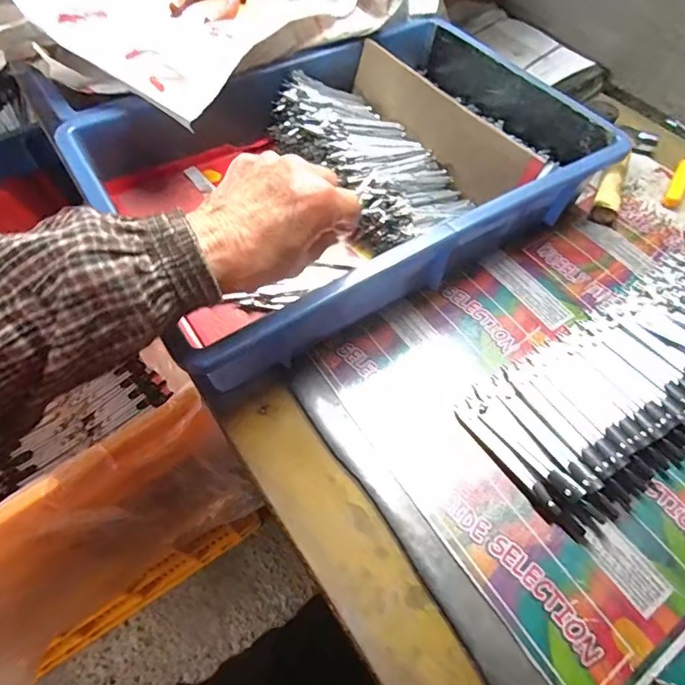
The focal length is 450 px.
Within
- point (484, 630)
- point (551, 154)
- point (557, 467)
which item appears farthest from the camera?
point (551, 154)

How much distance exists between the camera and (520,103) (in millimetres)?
475

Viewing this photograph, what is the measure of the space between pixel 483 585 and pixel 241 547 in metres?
0.706

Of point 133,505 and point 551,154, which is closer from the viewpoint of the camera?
point 551,154

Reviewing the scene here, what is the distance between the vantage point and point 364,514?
305mm

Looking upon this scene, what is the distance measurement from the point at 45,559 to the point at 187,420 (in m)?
0.223

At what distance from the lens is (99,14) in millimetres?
404

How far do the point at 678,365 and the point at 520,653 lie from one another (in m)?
0.249

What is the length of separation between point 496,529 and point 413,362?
5.38 inches

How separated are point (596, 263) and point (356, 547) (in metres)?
0.339

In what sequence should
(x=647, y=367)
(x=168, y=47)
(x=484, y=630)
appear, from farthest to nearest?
1. (x=168, y=47)
2. (x=647, y=367)
3. (x=484, y=630)

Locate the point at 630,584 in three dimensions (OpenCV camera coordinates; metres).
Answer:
(0.182, 0.153, 0.288)

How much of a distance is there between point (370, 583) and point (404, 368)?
0.160 m

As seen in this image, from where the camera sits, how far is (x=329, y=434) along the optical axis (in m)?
0.333

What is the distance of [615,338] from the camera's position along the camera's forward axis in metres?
0.375

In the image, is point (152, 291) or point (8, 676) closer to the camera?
point (152, 291)

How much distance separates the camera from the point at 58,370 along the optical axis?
0.223 metres

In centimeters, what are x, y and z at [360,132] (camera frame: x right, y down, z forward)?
(1.8, -20.6, 44.6)

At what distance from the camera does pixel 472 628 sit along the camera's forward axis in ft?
0.884

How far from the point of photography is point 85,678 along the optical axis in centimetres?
76.4

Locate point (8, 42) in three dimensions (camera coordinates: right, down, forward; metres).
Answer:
(-0.282, -0.253, 0.381)

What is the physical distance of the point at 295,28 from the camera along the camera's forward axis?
453mm
